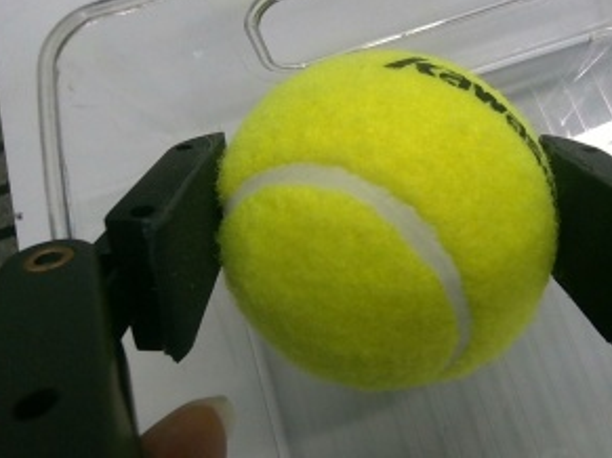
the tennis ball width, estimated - 7 cm
